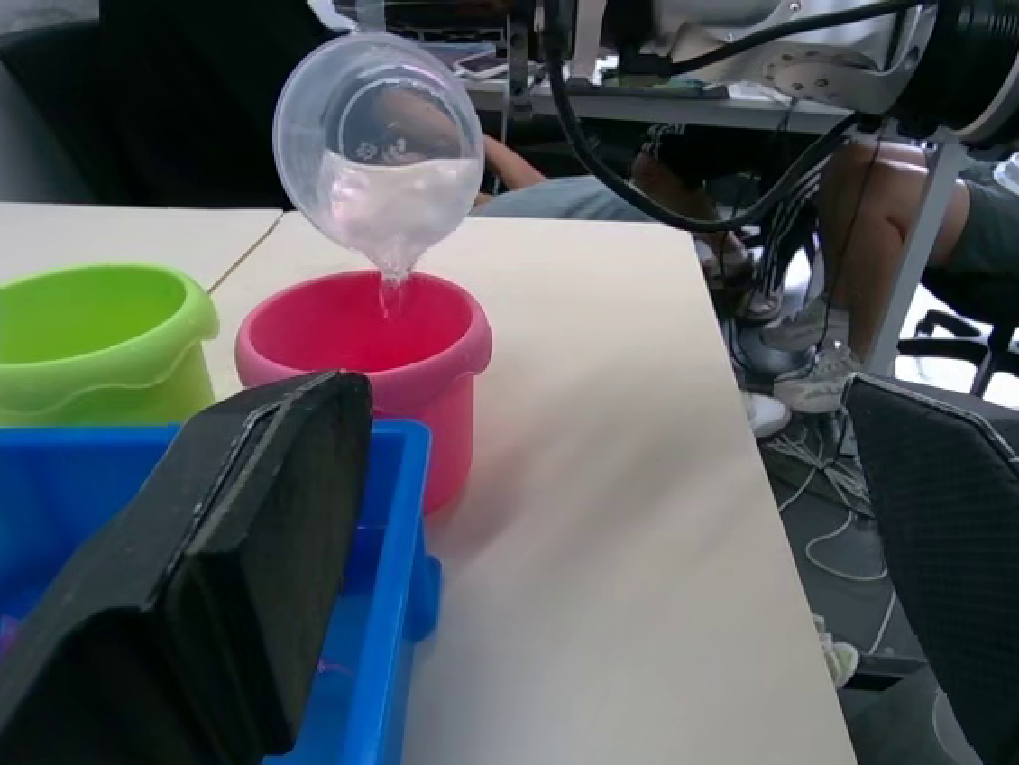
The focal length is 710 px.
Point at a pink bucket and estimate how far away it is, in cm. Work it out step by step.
Location: (365, 352)
Endpoints: (286, 289), (471, 418)
Size in pixels = sqrt((471 - 286)^2 + (418 - 289)^2) = 226 px
Physical size: about 10.8 cm
Depth = focal length * physical size / size in pixels = 710 * 10.8 / 226 = 33.9 cm
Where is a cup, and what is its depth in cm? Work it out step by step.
Location: (379, 154)
Endpoints: (311, 220), (455, 76)
Size in pixels = sqrt((455 - 311)^2 + (220 - 76)^2) = 204 px
Physical size: about 10.0 cm
Depth = focal length * physical size / size in pixels = 710 * 10.0 / 204 = 34.8 cm
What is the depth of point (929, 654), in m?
0.080
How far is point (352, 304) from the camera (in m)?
0.363
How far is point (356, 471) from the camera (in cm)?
9.1
